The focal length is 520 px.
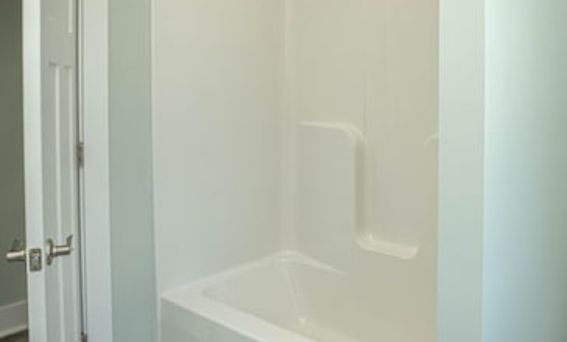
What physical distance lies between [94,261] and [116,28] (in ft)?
3.01

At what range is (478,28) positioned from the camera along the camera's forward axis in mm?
1067

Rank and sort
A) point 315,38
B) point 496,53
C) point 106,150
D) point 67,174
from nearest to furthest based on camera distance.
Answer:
1. point 496,53
2. point 67,174
3. point 106,150
4. point 315,38

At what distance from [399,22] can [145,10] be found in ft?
3.43

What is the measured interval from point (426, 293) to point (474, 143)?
3.87ft

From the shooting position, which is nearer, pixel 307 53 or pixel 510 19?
pixel 510 19

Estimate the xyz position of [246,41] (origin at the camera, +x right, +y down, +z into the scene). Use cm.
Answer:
(-17, -62, 253)

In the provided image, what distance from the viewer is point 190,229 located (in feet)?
7.83

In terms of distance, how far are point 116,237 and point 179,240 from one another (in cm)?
29

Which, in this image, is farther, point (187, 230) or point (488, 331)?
point (187, 230)

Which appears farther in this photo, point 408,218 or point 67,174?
point 408,218

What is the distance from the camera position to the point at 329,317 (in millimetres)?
2479

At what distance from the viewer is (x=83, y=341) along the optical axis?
6.87 ft

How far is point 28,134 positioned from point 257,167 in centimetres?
145

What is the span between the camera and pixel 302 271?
103 inches

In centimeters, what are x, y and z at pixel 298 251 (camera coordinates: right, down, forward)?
(8, 42, 272)

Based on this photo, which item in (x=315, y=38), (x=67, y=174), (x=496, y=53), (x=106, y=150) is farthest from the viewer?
(x=315, y=38)

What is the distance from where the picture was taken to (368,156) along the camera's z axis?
2360mm

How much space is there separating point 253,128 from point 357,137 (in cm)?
53

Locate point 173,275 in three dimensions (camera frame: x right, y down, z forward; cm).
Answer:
(-48, 46, 233)

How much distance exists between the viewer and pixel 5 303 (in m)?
3.04

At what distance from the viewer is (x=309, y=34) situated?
258 cm

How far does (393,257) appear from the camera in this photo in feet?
7.28
